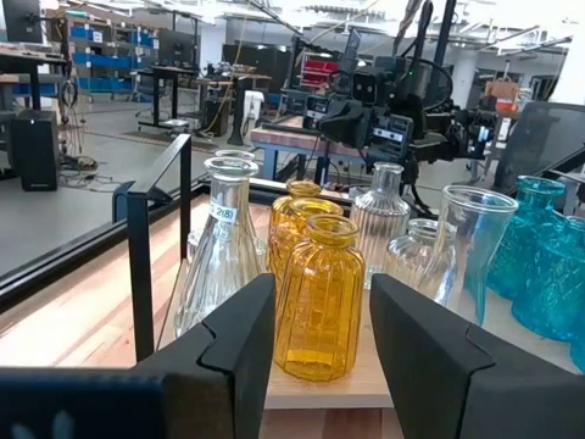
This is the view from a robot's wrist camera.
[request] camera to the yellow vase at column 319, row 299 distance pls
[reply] 10.5 inches from the camera.
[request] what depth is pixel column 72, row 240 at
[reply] Looks like 95.9 inches.
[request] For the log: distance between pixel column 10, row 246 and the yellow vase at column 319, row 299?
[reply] That's roughly 101.5 inches.
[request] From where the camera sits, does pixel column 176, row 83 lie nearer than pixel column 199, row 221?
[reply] No
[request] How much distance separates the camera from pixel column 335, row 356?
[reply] Depth: 11.2 inches.
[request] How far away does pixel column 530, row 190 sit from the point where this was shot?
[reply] I'd estimate 16.4 inches.
